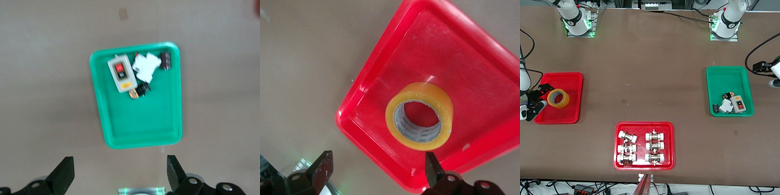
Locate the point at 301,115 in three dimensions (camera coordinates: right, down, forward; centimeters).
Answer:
(-26.5, 5.3, 46.6)

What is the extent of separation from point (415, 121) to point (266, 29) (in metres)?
0.424

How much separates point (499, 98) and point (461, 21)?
0.424 ft

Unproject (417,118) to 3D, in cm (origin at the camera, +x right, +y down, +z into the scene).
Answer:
(5.2, 4.0, 31.3)

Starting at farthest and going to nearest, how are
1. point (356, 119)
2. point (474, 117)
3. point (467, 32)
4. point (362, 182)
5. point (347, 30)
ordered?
point (362, 182)
point (356, 119)
point (347, 30)
point (474, 117)
point (467, 32)

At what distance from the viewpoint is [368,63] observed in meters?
0.275

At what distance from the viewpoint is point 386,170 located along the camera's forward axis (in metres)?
0.360

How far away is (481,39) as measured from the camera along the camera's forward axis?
0.668 feet

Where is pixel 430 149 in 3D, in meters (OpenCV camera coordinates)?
(0.067, 0.088, 0.269)

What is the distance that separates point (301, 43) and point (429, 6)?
0.296 m

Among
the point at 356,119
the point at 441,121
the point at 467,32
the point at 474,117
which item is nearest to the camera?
the point at 467,32

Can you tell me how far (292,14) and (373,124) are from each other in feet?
0.981

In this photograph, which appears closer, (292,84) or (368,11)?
(368,11)

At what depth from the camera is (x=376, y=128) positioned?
367 millimetres

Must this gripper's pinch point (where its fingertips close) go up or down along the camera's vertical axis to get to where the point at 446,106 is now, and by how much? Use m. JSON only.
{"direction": "up", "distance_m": 0.048}

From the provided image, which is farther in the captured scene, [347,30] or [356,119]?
[356,119]

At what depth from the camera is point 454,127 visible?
0.945 feet

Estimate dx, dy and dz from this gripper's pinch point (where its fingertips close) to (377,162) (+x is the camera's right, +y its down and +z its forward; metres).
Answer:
(-0.021, 0.089, 0.199)

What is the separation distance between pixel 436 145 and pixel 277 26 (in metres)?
0.436

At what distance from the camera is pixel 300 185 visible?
98 millimetres

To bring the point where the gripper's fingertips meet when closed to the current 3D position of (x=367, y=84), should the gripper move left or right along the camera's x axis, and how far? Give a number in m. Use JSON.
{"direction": "left", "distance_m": 0.037}

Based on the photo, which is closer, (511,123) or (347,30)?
(511,123)

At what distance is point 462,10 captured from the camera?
0.713 ft

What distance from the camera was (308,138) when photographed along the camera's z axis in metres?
0.499

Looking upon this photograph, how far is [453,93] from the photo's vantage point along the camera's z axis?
26.5cm

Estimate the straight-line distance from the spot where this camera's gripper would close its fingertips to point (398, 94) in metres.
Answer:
0.113

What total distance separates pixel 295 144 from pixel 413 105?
470 mm
